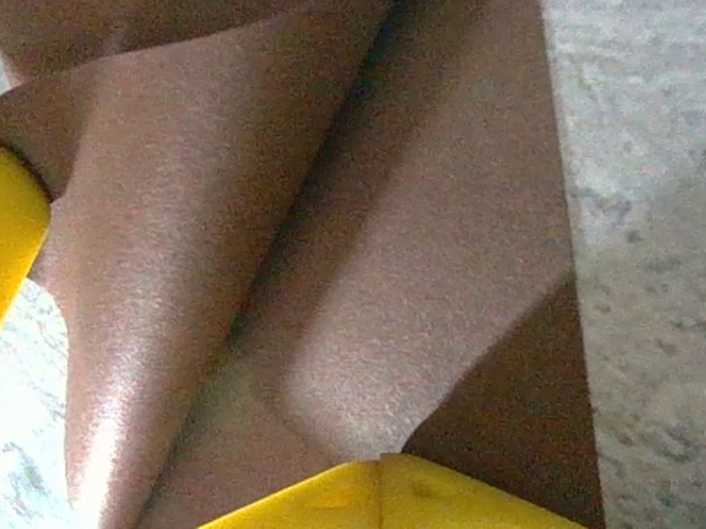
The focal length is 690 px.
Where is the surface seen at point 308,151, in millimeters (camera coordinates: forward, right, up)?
(78, -5, 13)

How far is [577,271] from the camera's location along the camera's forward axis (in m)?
0.07

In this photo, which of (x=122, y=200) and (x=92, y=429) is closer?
(x=122, y=200)

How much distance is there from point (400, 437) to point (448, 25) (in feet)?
0.17

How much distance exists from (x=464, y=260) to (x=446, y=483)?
2.8 centimetres

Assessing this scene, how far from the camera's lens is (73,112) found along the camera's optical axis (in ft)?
0.29

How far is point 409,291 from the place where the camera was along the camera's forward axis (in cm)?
7.9

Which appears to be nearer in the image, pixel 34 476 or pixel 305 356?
pixel 305 356

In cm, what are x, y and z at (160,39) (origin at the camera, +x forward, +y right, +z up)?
(8.9, -2.5, 2.9)

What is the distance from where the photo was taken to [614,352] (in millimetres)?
66

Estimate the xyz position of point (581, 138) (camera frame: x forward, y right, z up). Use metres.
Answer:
(0.059, 0.020, 0.011)

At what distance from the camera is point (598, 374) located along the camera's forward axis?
68 millimetres

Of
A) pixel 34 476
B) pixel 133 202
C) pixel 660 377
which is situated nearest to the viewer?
pixel 660 377

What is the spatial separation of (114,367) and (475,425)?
0.191 ft

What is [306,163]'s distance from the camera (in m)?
0.08

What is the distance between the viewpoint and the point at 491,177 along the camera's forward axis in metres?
0.07

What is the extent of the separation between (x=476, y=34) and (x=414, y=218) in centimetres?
2.1

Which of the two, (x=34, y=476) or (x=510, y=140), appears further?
(x=34, y=476)

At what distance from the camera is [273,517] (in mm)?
76

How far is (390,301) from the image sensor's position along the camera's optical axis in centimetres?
8.2

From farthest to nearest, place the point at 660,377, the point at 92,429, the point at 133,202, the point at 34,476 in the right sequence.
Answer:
1. the point at 34,476
2. the point at 92,429
3. the point at 133,202
4. the point at 660,377

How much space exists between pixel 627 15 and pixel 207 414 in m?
0.09

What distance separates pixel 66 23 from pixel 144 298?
1.71 inches
